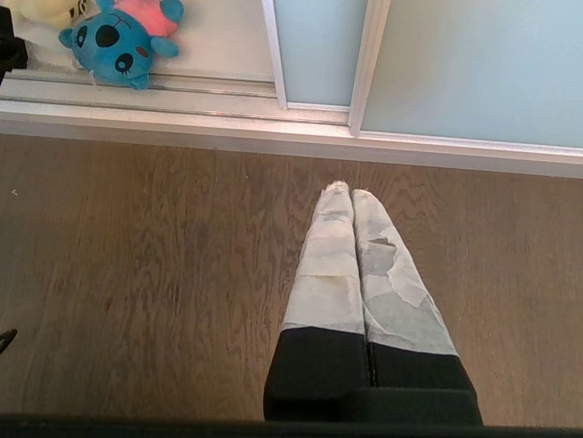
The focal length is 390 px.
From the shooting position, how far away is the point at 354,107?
529mm

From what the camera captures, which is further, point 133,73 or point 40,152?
point 40,152

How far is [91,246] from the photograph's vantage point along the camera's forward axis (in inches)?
25.63

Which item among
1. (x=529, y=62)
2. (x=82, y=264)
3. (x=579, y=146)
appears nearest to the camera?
(x=529, y=62)

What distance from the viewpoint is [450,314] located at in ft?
1.950

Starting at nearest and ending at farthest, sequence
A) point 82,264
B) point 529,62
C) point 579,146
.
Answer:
point 529,62, point 579,146, point 82,264

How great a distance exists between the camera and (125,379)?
599 mm

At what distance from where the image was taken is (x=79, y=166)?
2.245ft

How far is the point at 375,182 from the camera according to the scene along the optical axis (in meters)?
0.648

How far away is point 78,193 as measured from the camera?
67.3 centimetres

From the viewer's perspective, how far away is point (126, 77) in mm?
588

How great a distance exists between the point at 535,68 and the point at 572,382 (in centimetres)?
46.9

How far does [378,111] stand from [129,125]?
393 millimetres

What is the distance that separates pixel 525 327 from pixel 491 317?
0.176 ft

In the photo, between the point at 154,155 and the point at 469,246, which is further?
the point at 154,155

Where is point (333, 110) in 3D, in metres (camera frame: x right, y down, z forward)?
(0.066, -0.167, 0.600)

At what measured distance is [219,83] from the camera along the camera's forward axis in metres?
0.638

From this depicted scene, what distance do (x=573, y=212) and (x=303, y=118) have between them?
47.2cm

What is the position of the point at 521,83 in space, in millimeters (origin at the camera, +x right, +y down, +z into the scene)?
(266, -156, 435)

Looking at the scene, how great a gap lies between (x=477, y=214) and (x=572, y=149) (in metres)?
0.165

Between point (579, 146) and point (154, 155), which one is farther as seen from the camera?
point (154, 155)

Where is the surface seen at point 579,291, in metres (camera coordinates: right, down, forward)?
(0.459, 0.116, 0.595)

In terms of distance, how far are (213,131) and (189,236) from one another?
17.4 cm
